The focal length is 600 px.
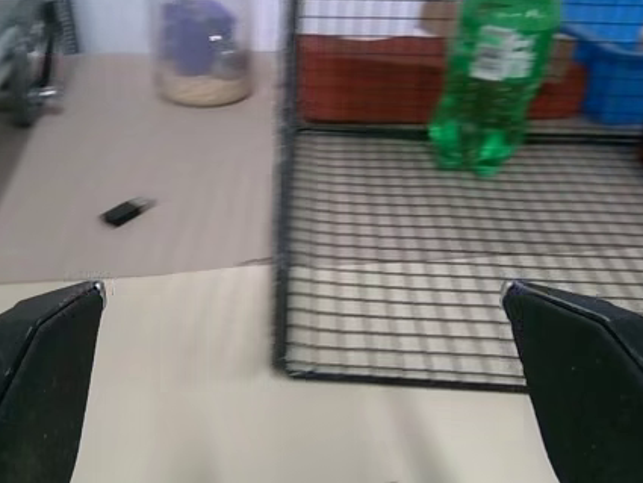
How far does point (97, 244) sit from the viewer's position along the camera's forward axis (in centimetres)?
33.4

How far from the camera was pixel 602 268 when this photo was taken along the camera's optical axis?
0.339 m

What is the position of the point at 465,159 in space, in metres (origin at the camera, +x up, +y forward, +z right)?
(0.054, 0.413, 0.094)

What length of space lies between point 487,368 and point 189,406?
0.131 metres

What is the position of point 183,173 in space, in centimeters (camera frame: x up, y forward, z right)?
(4.7, 40.8, -9.6)

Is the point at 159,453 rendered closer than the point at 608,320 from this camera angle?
No

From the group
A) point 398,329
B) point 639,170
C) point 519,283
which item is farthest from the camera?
point 639,170

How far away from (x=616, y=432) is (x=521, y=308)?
0.092 ft

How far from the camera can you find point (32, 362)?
0.068m

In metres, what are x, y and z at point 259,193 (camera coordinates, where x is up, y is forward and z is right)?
(0.031, 0.390, -0.041)

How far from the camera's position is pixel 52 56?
0.512 metres

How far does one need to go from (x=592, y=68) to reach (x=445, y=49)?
112mm

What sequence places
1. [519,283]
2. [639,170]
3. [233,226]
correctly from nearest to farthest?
[519,283]
[233,226]
[639,170]

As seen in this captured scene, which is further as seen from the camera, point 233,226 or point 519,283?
point 233,226

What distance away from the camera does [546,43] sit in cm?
37.4

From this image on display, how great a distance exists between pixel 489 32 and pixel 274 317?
8.54 inches

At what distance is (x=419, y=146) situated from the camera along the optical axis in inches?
18.02

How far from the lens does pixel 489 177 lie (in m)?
0.422

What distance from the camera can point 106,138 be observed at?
1.480ft

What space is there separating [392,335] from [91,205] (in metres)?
0.209

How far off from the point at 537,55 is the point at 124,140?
290mm

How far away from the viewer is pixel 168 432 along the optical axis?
8.93 inches
